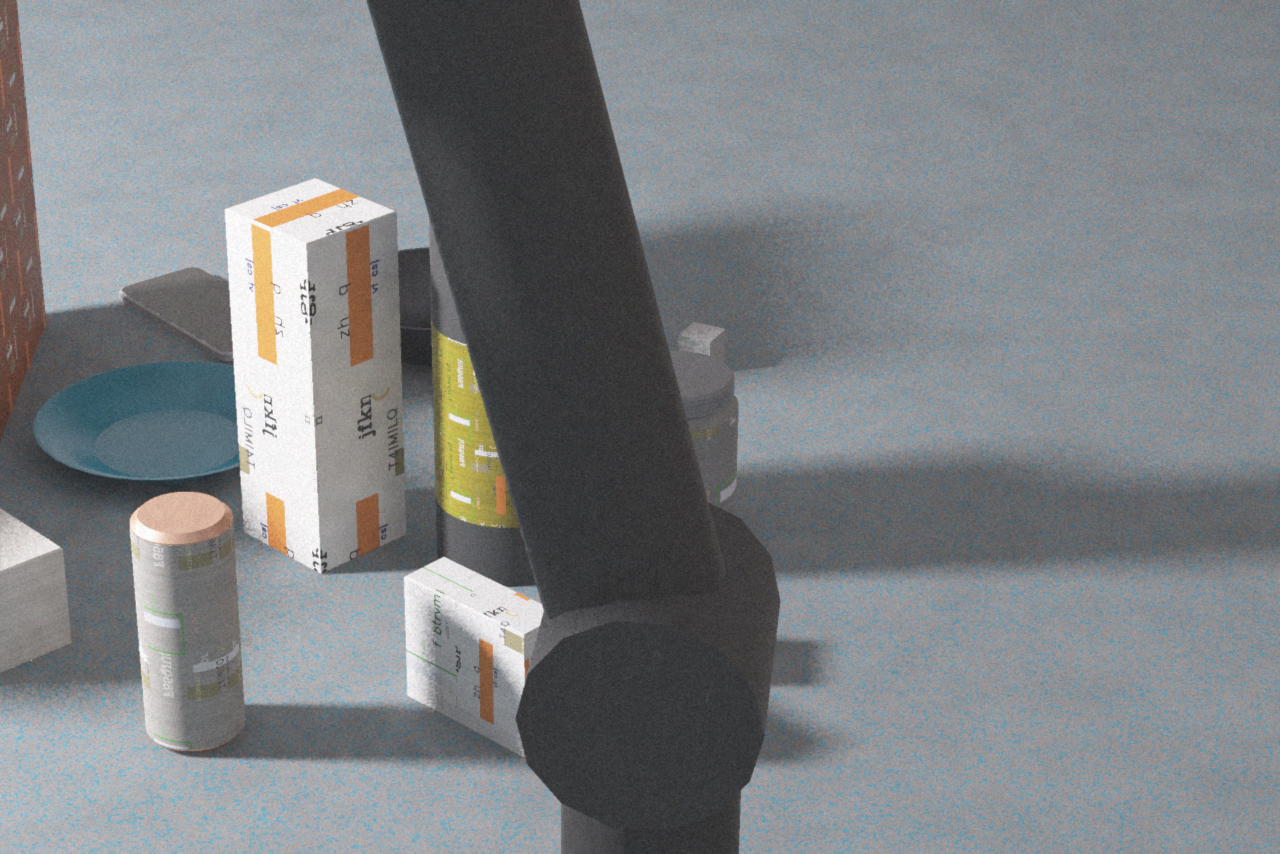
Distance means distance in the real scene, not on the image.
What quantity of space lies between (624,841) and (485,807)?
23.5 centimetres

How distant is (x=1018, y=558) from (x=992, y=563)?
18 mm

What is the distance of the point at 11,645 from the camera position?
5.200 ft

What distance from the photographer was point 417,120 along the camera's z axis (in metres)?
1.122

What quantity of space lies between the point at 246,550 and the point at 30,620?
166mm

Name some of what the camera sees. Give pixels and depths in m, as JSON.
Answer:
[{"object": "block", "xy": [703, 340], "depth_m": 1.929}, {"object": "can", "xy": [188, 621], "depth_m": 1.477}]

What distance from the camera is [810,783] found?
1500 millimetres

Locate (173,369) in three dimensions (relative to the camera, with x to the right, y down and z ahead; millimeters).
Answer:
(-310, -38, 1891)

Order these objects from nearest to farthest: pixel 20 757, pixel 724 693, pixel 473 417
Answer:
pixel 724 693, pixel 20 757, pixel 473 417

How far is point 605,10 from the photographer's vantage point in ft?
8.588

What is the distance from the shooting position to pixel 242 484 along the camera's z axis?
1.717m

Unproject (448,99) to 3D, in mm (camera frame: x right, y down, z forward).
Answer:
(-74, -127, 1106)

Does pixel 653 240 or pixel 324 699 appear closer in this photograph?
pixel 324 699

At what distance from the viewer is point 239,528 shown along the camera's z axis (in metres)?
1.738

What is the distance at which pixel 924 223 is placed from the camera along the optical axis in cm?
217.7

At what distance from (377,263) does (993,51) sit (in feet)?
3.388

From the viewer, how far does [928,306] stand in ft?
6.696

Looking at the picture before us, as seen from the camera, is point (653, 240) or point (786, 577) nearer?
point (786, 577)
